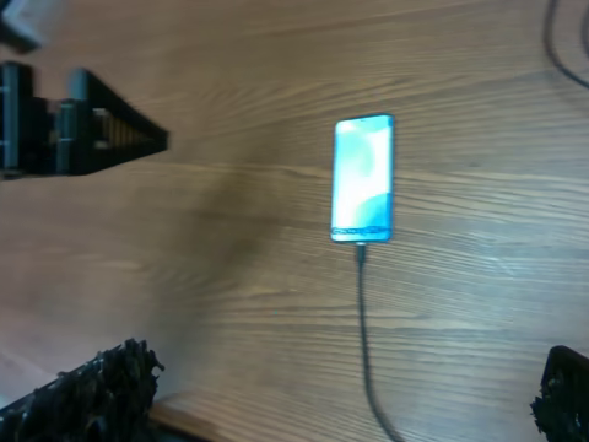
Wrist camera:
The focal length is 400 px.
fingertips to the phone at [362, 201] under 0.2 m? (Y/N) N
